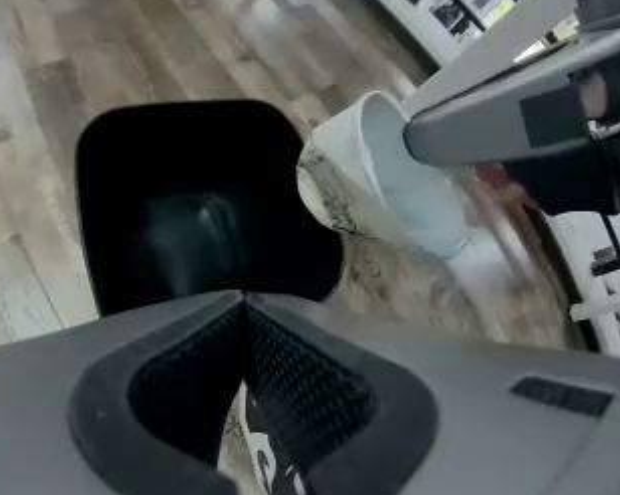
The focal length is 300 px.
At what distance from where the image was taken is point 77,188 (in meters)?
0.182

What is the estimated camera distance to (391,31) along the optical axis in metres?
0.981

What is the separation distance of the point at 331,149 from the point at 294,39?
75.6 centimetres

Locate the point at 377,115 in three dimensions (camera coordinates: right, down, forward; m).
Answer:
(0.035, -0.063, 0.142)

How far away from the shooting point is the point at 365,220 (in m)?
0.160

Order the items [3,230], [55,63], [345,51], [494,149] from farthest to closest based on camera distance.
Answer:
[345,51] > [55,63] > [3,230] > [494,149]

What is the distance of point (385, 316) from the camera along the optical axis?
2.185 feet

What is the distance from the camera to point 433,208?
165 millimetres

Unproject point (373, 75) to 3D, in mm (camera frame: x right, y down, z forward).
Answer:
(215, -506, 839)

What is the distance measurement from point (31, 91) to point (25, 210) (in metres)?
0.226

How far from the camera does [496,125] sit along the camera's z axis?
0.110m

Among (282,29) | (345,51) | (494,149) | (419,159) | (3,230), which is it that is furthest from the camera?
(345,51)

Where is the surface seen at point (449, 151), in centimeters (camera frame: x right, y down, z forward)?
(6.3, -3.9, 13.0)

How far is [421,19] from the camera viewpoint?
3.217 ft

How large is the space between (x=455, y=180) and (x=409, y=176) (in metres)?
0.867

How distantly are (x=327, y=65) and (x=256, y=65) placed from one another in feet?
0.755

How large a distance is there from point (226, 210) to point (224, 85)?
30.4 centimetres

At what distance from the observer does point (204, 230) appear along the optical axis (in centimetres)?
44.9

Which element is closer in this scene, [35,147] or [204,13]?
[35,147]

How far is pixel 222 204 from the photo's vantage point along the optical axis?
17.87 inches

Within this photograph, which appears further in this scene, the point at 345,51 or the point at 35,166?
the point at 345,51

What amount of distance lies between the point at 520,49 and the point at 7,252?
73.4 cm

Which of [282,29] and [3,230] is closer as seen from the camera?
[3,230]
